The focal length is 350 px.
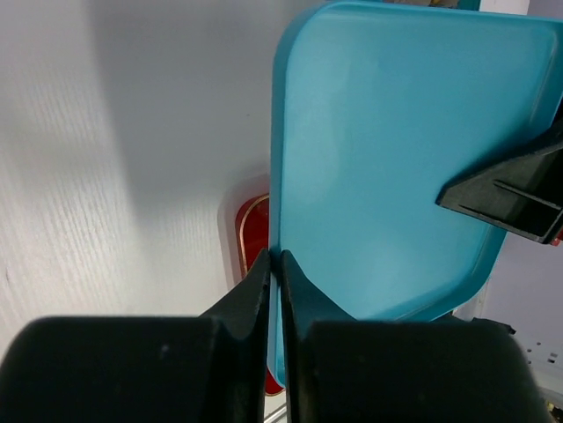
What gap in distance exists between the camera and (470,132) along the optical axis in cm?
18.9

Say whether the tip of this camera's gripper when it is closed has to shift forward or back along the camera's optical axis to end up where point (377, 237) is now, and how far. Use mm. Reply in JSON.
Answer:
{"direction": "forward", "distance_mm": 39}

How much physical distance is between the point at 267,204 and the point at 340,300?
0.147 metres

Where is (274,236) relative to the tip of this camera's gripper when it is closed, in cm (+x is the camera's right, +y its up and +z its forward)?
(0.0, 0.9, -1.1)

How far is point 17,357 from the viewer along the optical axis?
3.2 cm

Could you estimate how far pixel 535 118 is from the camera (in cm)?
21.0

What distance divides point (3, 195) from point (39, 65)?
7.7 centimetres

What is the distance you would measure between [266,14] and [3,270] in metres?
0.261

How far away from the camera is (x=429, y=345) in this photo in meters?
0.033

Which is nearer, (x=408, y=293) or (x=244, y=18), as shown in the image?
(x=408, y=293)

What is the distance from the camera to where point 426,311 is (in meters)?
0.245

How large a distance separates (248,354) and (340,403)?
0.064ft

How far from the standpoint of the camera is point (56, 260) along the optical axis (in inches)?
8.93

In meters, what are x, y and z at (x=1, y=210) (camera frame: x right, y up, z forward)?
(-0.165, 0.002, 0.201)

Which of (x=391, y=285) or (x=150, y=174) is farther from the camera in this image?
(x=150, y=174)

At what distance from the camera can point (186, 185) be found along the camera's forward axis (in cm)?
27.3

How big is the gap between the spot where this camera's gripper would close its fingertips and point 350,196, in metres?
0.047

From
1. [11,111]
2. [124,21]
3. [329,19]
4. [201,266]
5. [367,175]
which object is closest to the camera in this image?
[329,19]

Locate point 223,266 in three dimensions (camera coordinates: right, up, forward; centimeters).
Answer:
(-5.5, -4.9, 31.7)

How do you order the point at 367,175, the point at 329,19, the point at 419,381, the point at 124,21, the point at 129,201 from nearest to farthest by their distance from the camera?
the point at 419,381 < the point at 329,19 < the point at 367,175 < the point at 124,21 < the point at 129,201

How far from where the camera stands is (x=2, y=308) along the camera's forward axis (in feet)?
0.702

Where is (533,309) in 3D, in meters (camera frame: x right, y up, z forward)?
(0.589, -0.226, 0.801)

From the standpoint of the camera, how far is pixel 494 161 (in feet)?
0.691

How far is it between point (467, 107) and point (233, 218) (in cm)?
20.2

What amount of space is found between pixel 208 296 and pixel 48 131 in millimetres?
182

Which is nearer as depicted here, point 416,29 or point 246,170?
point 416,29

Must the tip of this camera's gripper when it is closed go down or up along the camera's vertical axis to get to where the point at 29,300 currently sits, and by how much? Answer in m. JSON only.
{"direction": "down", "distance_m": 0.038}
